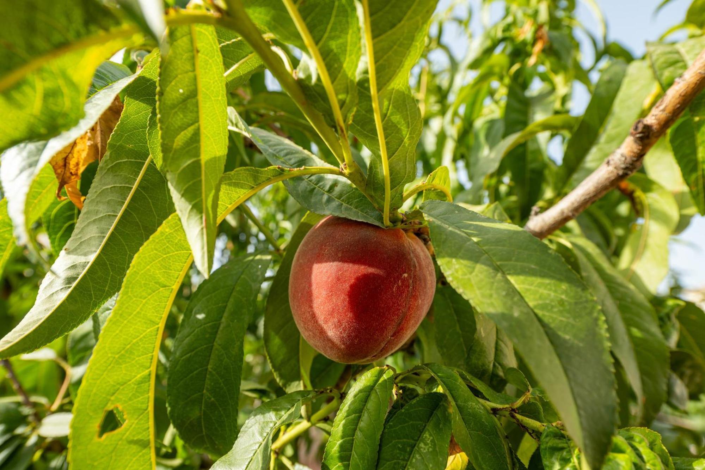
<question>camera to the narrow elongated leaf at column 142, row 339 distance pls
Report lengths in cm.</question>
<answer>Around 25.6 centimetres.</answer>
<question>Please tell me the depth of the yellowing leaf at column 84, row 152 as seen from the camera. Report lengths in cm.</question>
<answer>Estimated at 30.2 centimetres.</answer>
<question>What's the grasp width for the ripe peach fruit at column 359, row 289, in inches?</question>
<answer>2.5 inches or so.</answer>
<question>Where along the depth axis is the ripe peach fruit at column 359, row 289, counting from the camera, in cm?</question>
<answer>Estimated at 27.0 centimetres.</answer>
